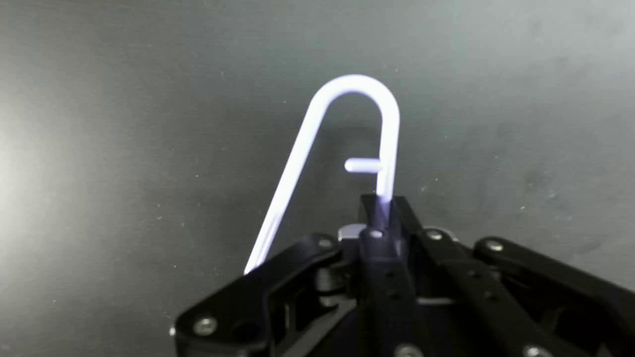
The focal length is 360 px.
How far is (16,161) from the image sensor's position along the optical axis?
0.251m

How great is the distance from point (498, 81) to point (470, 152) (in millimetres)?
45

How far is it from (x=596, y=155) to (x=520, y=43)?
0.276 feet

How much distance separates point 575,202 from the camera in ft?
0.755

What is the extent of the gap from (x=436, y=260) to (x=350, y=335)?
4.0cm

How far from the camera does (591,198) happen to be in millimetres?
229

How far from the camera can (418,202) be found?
238 millimetres

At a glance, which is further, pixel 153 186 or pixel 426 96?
pixel 153 186

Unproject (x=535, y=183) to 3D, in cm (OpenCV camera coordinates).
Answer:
(13.6, 0.2, 22.9)

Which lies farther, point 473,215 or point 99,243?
point 99,243

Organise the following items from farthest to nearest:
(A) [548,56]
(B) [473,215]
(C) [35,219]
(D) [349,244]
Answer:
(C) [35,219]
(B) [473,215]
(A) [548,56]
(D) [349,244]

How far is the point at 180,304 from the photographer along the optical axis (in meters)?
0.273

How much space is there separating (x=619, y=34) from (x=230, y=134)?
233 millimetres

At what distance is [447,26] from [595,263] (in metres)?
0.183

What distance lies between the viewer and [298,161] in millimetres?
198

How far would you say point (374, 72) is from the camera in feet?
0.719

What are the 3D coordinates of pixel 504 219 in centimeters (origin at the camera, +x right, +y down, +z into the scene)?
(12.0, 2.5, 23.7)

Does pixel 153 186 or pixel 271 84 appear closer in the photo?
pixel 271 84

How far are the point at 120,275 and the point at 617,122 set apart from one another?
0.345 meters

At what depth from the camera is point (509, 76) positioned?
214 millimetres

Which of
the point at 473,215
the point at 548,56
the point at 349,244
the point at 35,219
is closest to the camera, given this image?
the point at 349,244

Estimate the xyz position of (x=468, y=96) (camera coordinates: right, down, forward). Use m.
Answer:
(0.089, -0.050, 0.218)

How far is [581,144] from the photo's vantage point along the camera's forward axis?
0.221 meters
